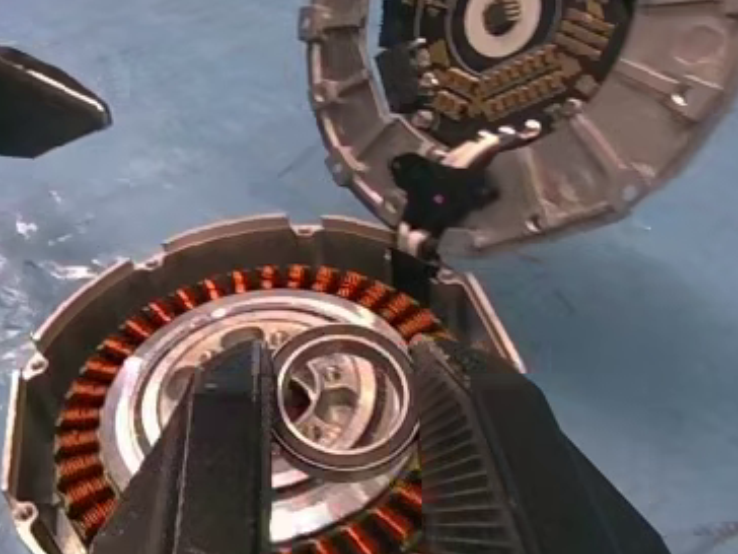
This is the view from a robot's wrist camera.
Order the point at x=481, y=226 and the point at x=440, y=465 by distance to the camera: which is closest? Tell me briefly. The point at x=440, y=465, I think.
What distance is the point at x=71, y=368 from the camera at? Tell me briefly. Close to 15.4 cm.
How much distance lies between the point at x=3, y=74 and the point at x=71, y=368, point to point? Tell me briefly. About 8.9 cm.
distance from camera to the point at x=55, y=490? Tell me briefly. About 13.4 cm.
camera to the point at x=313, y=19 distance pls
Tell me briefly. Approximately 17.3 cm.
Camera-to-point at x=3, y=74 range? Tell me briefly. Looks like 19.6 cm.
